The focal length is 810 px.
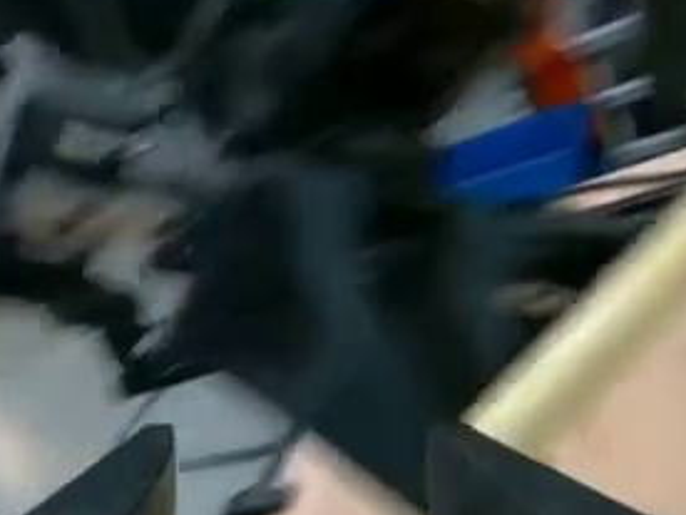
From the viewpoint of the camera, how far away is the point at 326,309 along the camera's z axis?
0.582 ft

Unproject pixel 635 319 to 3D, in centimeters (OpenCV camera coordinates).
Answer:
(4.7, 1.1, 14.1)

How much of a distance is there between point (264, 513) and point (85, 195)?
455 millimetres

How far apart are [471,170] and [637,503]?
2.133 meters

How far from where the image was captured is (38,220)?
0.174 metres

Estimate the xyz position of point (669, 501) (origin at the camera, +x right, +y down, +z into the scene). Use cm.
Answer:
(16.8, 12.8, 44.1)

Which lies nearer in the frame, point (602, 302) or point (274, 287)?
point (602, 302)

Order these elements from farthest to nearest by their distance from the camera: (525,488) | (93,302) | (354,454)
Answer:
(93,302), (354,454), (525,488)

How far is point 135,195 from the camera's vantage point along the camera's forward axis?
0.183 meters

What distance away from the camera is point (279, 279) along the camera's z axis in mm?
188

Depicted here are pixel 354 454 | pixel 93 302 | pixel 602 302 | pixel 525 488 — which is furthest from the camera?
pixel 93 302

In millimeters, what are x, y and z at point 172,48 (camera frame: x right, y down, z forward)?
(-52, -62, 242)

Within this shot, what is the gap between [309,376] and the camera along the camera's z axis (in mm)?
181

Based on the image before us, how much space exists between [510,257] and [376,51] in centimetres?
6.0

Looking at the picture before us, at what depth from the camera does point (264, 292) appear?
18.9cm

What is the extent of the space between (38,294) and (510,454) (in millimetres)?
126

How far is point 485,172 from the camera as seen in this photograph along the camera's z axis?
246.8 centimetres

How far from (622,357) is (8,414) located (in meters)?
3.550

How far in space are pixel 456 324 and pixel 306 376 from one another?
0.040 m

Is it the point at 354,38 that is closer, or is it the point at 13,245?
the point at 13,245

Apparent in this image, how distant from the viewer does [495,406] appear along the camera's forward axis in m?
0.154

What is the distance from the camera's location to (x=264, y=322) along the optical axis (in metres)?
0.191

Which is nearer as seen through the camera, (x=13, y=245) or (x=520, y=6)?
(x=13, y=245)
